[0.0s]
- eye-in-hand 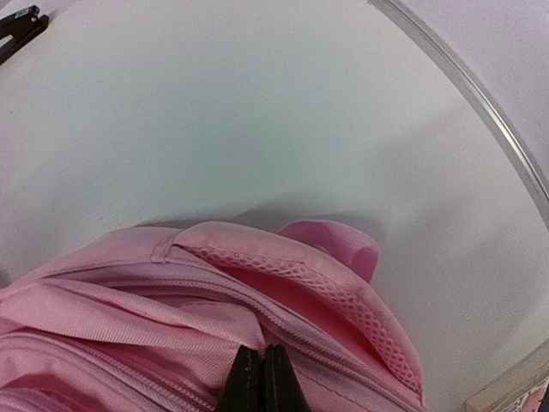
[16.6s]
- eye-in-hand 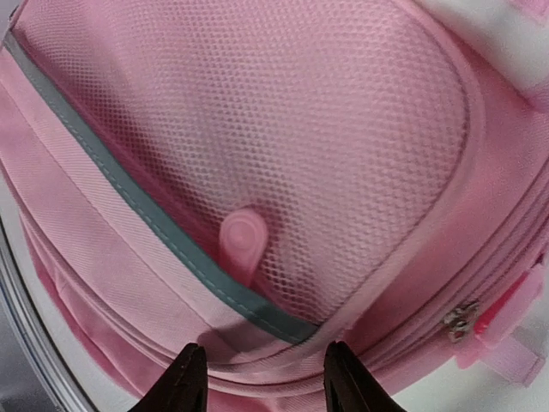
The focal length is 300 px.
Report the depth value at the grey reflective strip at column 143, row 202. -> 0.093 metres
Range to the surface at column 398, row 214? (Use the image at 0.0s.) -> 0.182 metres
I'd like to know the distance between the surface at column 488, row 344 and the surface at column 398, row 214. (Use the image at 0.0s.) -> 0.123 metres
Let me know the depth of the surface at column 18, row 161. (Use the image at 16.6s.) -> 0.119 metres
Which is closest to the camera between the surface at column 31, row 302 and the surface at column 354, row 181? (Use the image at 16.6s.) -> the surface at column 354, row 181
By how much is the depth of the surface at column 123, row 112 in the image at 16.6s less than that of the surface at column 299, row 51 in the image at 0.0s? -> 0.113 metres
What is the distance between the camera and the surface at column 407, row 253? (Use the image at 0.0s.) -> 0.176 metres
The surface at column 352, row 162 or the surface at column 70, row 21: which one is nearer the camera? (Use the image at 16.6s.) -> the surface at column 352, row 162
